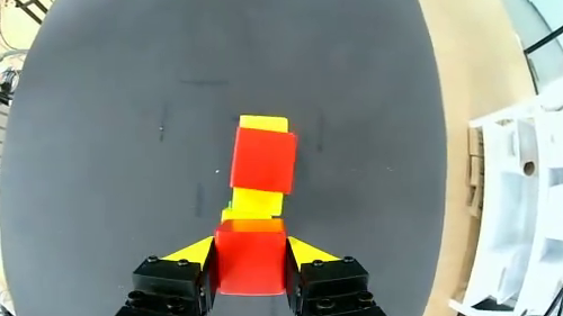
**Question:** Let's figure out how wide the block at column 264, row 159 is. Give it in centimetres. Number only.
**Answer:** 3.0

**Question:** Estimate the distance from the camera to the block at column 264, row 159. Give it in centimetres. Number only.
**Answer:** 11.5

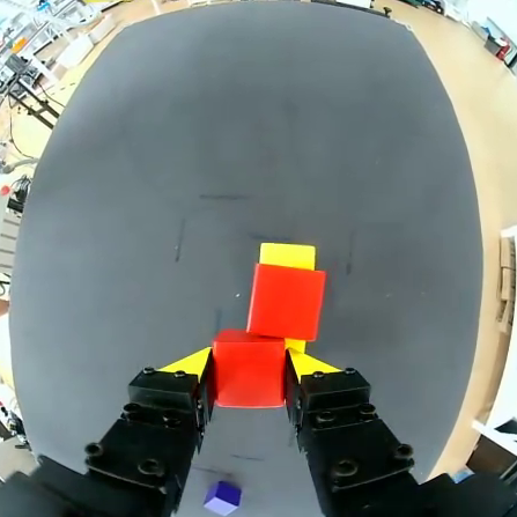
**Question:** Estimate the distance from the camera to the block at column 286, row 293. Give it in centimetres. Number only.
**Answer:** 10.0

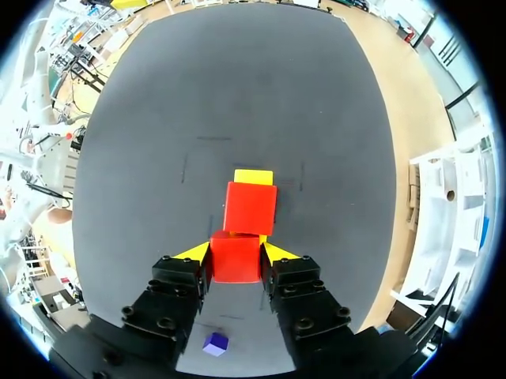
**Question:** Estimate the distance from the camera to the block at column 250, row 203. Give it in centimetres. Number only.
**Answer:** 9.8

